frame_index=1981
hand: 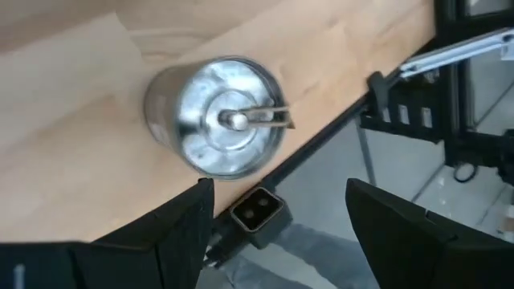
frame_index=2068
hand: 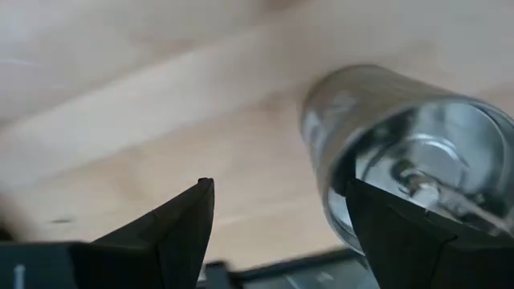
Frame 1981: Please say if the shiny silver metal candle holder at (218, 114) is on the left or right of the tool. left
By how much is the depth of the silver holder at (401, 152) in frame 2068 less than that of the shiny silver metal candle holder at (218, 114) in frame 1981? 0.049 m
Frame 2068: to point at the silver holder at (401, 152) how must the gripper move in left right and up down 0.048 m to the right and 0.017 m up
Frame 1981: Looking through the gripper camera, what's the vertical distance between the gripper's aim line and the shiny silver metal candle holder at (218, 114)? 0.021 m up
